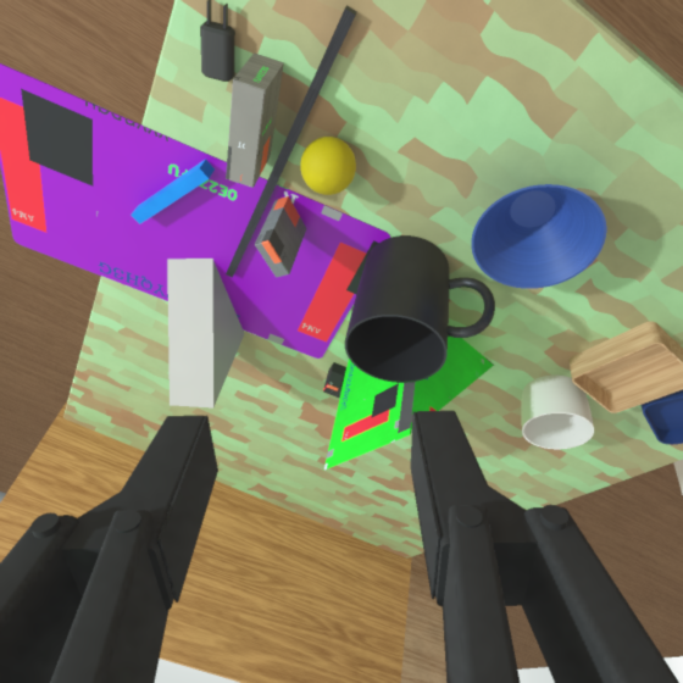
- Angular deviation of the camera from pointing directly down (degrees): 49°
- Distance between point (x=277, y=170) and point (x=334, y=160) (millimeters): 74 millimetres
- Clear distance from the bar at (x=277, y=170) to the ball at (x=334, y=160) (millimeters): 12 millimetres
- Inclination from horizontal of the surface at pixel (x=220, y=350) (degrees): 90°
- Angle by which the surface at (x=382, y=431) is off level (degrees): 90°
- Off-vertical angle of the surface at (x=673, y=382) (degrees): 0°
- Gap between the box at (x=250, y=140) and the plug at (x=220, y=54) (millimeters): 13 millimetres
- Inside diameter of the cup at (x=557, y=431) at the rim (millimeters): 74 millimetres
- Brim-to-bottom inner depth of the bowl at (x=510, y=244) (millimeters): 47 millimetres
